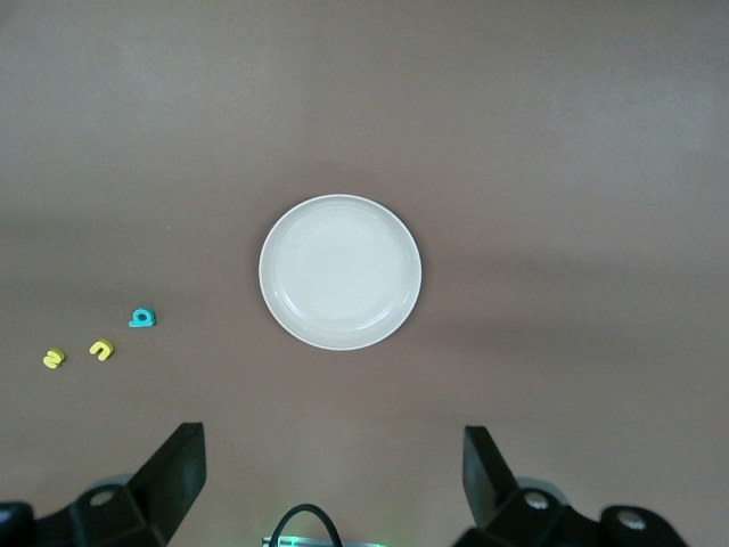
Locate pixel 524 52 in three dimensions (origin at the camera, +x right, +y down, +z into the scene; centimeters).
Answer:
(17.8, -25.1, 49.5)

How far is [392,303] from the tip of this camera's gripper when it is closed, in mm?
405

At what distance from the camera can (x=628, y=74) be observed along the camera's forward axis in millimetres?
500

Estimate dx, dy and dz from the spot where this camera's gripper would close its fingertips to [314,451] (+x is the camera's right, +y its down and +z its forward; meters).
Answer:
(-0.065, 0.196, 0.472)

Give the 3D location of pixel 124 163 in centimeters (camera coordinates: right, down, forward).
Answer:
(-29.4, -13.5, 52.9)

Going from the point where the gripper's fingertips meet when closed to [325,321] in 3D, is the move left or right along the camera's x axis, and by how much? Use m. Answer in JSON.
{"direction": "left", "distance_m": 0.044}

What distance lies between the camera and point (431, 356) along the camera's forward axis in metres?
0.594

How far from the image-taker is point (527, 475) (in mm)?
637

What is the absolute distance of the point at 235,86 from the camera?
50.5 centimetres

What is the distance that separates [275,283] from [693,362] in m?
0.570

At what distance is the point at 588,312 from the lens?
1.888 feet

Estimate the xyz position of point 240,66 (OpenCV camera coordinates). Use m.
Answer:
(-0.144, -0.238, 0.500)

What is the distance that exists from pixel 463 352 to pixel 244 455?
0.350 meters

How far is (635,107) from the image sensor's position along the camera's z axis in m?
0.510

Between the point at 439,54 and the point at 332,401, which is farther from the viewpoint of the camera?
the point at 332,401

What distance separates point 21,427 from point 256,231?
46.1cm

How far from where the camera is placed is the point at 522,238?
1.808 ft

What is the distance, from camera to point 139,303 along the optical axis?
578mm

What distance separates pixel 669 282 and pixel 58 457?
0.888 m

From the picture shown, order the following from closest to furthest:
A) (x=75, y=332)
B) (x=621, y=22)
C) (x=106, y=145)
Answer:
(x=621, y=22)
(x=106, y=145)
(x=75, y=332)

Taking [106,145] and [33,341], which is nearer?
[106,145]

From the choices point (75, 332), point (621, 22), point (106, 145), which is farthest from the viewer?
point (75, 332)

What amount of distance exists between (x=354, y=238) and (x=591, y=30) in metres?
0.356

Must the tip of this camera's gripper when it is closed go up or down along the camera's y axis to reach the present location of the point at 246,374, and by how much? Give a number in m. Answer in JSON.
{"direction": "down", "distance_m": 0.076}

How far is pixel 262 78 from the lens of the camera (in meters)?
0.503

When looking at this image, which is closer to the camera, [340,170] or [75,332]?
[340,170]

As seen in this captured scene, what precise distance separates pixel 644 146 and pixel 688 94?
7.1cm
